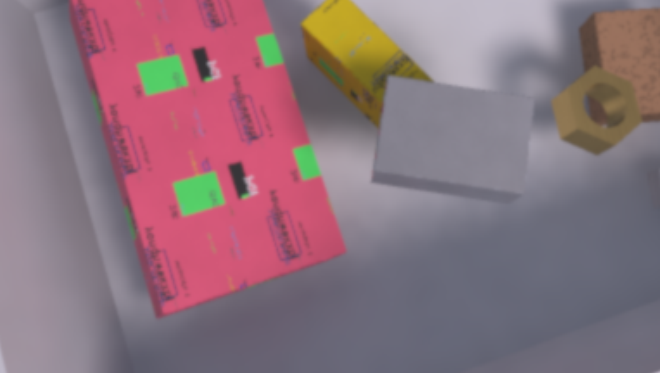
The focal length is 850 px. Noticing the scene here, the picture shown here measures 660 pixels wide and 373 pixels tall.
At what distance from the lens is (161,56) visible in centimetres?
44.7

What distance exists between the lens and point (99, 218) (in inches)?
19.60

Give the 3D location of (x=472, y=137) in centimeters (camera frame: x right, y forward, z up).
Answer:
(6.5, 38.4, 2.2)

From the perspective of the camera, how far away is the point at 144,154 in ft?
1.426

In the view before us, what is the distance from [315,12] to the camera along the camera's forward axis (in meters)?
0.430

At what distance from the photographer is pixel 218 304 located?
491mm

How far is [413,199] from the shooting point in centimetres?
49.5

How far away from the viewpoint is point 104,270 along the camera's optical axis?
1.615 ft

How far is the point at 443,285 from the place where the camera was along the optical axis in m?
0.489

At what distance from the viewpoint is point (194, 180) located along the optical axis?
1.440 feet
